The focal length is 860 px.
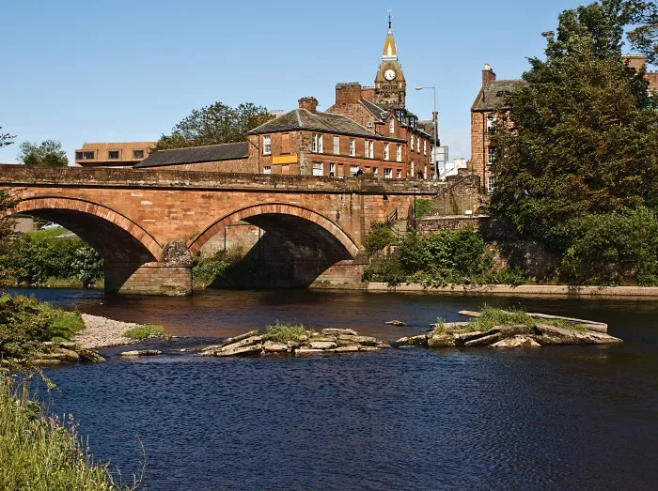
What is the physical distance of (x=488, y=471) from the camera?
18125 millimetres

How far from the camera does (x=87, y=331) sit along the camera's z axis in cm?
3569

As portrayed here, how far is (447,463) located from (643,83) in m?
48.4

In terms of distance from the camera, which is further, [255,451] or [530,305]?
[530,305]

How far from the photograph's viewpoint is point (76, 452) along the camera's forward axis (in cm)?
1603

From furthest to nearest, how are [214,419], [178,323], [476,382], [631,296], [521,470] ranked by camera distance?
[631,296] → [178,323] → [476,382] → [214,419] → [521,470]

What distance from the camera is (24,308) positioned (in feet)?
97.8

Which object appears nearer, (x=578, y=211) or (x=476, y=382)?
(x=476, y=382)

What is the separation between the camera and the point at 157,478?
1744 cm

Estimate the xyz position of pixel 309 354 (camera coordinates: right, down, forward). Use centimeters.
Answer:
(-69, 390, 3086)

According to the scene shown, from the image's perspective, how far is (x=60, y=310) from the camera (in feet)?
118

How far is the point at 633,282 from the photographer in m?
53.4

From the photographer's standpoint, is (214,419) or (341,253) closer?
(214,419)

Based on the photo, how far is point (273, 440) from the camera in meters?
20.2

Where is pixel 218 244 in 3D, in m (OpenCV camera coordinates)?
(-9.44, -0.08, 73.75)

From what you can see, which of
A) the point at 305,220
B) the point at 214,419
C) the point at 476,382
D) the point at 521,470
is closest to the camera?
the point at 521,470

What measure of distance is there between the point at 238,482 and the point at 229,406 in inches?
246

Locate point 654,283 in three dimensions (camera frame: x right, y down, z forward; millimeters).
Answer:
(19780, 2340, 52375)

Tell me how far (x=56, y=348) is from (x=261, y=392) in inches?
332

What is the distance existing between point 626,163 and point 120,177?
31101 millimetres

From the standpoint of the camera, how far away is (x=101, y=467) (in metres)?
16.9

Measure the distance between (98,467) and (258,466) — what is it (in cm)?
448

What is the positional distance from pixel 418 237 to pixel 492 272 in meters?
6.19
